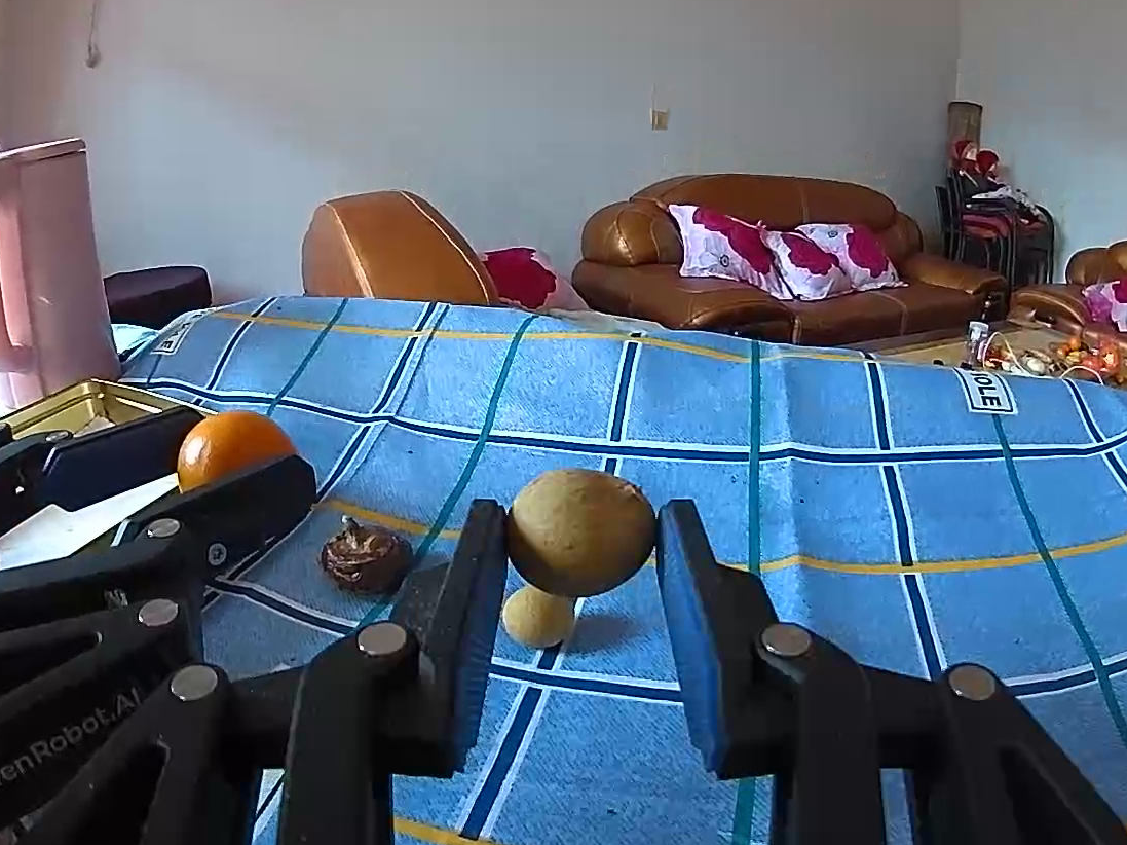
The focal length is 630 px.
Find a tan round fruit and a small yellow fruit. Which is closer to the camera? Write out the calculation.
Tan round fruit: at (583, 529), depth ≈ 11.2 cm
Small yellow fruit: at (539, 615), depth ≈ 22.5 cm
Depths: 11.2 < 22.5
Answer: tan round fruit
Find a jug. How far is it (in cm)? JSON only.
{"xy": [36, 276], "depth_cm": 36.5}
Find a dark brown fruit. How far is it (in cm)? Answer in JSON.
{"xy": [367, 558], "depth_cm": 25.2}
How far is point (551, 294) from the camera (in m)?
2.05
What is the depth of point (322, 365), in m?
0.43
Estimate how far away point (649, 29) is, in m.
2.69
